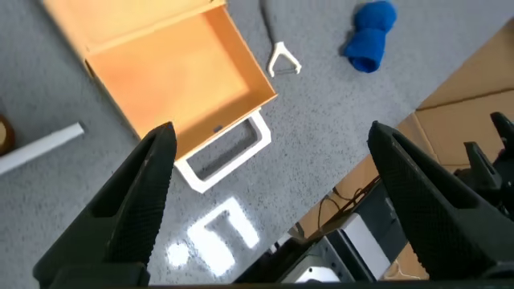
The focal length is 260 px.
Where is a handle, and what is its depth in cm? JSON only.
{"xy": [201, 185], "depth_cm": 35.3}
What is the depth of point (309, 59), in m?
0.498
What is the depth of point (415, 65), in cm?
63.3
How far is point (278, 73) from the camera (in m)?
0.462
